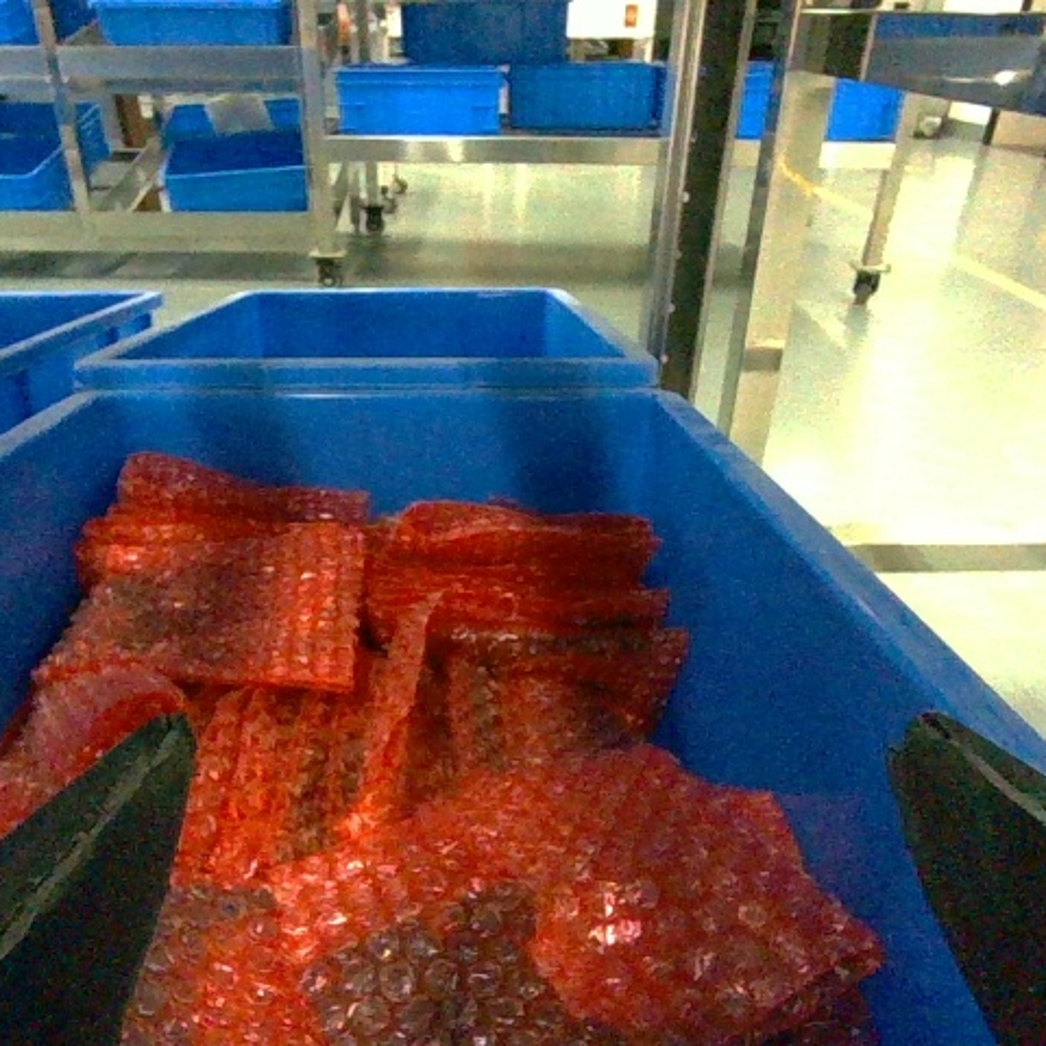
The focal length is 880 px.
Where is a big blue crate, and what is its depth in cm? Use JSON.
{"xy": [271, 338], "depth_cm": 93.8}
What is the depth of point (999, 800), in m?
0.084
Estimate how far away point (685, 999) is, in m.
0.208
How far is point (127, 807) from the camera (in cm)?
8.2
